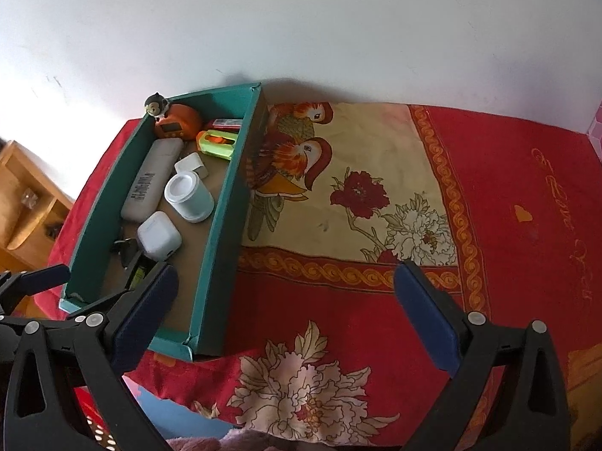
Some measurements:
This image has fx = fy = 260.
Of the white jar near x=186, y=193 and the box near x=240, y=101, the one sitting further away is the box.
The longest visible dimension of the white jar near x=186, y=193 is 5.8 centimeters.
